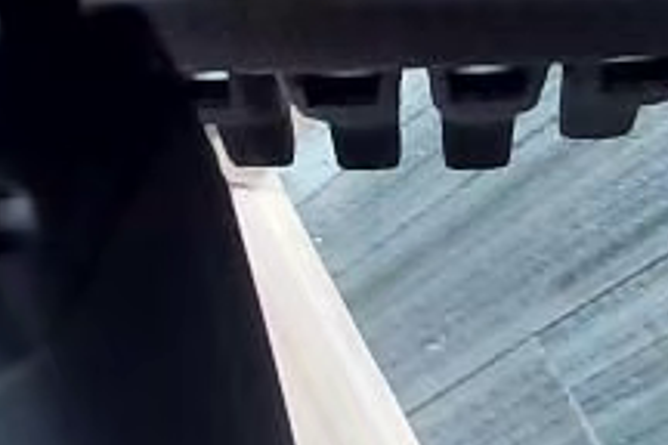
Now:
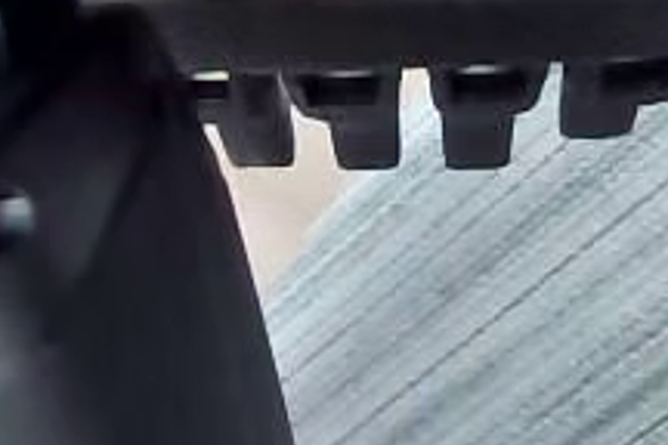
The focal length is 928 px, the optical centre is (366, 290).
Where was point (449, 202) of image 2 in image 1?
out of view
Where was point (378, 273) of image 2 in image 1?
hidden
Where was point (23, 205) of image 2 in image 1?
on the gripper
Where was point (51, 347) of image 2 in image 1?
on the gripper
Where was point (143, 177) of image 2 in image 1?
on the gripper
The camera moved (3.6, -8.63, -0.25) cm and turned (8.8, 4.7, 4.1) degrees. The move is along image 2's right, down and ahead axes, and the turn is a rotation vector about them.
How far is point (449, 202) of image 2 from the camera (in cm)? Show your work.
Same point in image 1: out of view, so can't triangulate
Depth by eye ≈ 62.3 cm
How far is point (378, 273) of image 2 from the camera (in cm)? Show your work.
Same point in image 1: hidden, so can't triangulate
Depth by eye ≈ 63.8 cm
